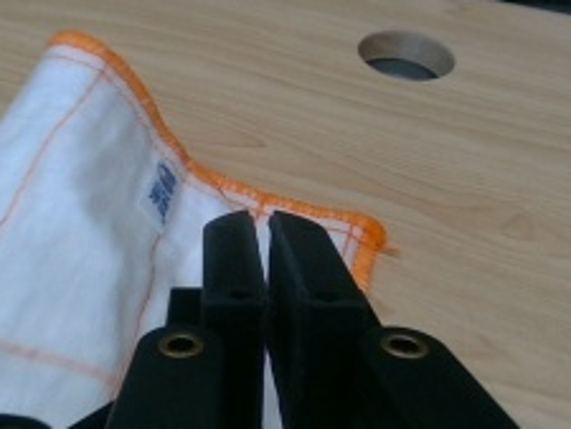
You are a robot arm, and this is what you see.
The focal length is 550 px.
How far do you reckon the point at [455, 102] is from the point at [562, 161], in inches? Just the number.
2.1
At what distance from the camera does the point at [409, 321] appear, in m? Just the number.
0.187
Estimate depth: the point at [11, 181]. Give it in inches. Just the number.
5.0
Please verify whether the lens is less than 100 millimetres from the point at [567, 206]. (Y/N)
N
